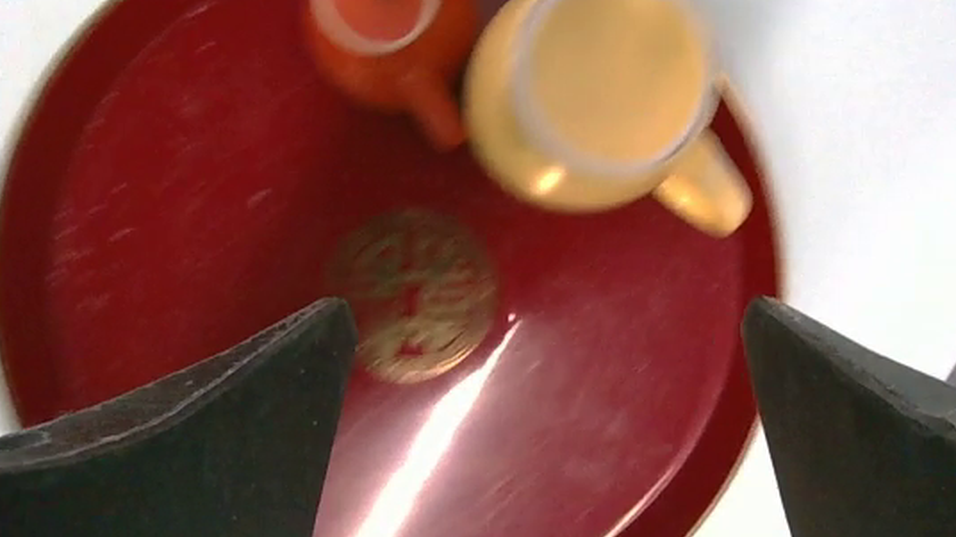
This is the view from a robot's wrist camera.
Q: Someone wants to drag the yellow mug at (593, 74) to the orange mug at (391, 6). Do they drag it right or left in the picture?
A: Left.
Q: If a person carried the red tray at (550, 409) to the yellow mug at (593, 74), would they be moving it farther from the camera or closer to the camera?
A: Closer.
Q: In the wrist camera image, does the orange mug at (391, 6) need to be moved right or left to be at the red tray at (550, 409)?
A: Right.
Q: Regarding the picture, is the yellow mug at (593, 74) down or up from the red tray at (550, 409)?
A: Up.
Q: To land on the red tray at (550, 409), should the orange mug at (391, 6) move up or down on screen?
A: Down.
